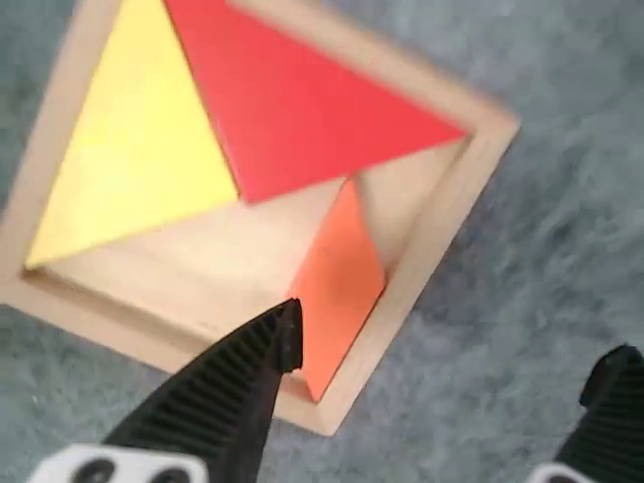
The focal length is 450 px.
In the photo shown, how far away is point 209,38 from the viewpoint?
0.418 ft

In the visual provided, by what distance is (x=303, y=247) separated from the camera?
149mm

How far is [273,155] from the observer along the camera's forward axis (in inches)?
5.35

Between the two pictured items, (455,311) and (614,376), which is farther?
(455,311)

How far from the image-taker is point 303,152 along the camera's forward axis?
0.14 meters

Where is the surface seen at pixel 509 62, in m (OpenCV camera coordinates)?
(0.054, -0.054, 0.138)

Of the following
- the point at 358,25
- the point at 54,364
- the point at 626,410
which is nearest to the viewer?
the point at 626,410

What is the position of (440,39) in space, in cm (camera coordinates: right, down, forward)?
(3.2, -6.0, 13.5)

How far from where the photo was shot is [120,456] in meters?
0.07

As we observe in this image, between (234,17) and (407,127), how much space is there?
57 millimetres

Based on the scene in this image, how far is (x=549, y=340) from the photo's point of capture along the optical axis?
161mm

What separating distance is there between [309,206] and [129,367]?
0.08 m

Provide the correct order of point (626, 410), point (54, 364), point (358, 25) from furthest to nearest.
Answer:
point (54, 364) → point (358, 25) → point (626, 410)

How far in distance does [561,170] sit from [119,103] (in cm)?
13.7

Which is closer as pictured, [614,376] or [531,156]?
[614,376]

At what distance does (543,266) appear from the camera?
154 millimetres

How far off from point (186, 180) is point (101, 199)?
2.7 centimetres

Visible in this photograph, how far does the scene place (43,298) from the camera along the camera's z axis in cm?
14.4

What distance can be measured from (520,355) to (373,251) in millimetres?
68

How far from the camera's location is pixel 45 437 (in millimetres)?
164

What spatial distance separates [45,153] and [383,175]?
0.10 m

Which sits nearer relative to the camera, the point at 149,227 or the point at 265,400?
the point at 265,400

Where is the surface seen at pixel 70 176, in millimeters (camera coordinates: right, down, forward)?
(-78, -20, 136)
